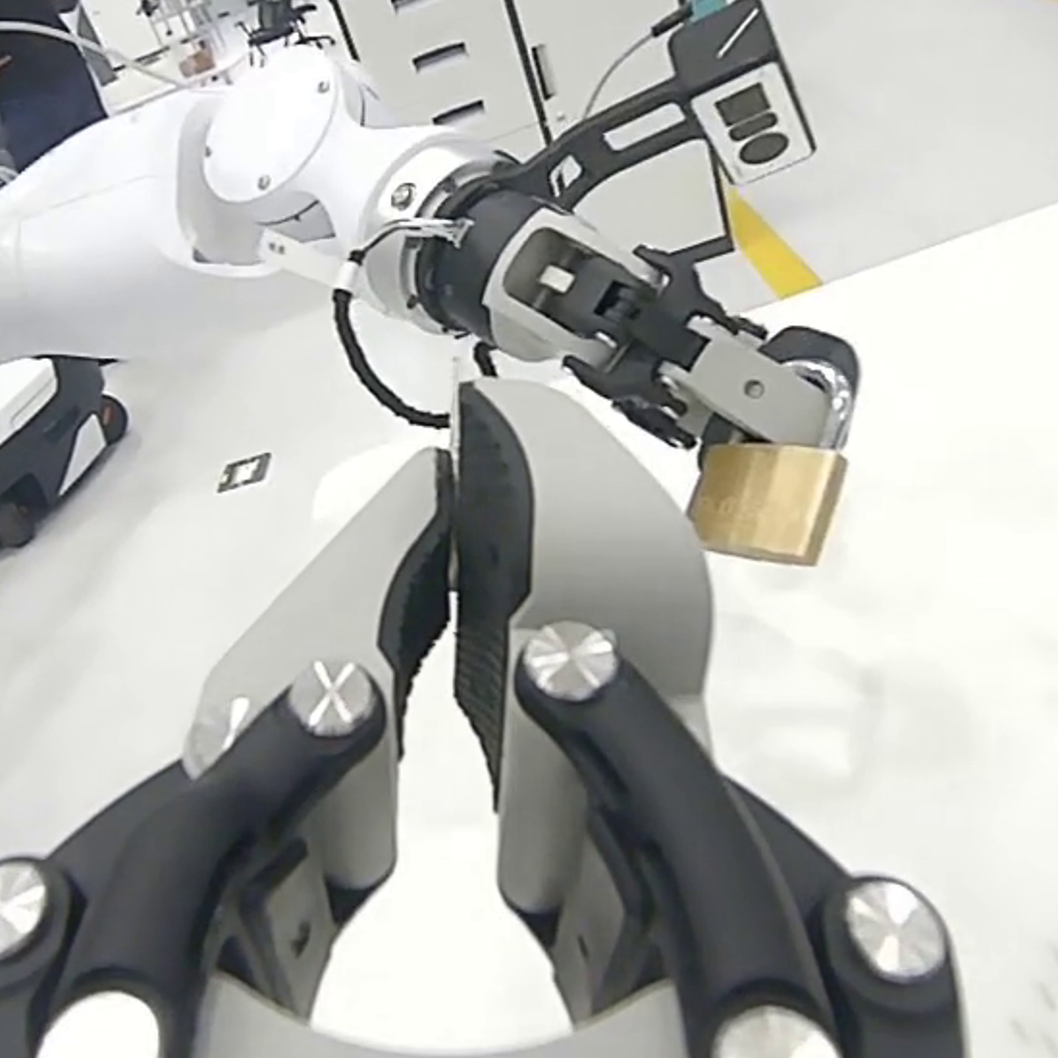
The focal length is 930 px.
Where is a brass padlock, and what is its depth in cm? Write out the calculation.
Position in the image: (764, 500)
Edges: (697, 489), (834, 509)
Span in the image = √((834 − 697)² + (509 − 489)²) = 138 px
Real span ≈ 4.2 cm
Depth = focal length × real span / span in the image = 930 × 4.2 / 138 = 28.3 cm
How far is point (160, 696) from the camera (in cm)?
186.4
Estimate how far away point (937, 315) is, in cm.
52.4
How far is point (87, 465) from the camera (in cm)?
282.7
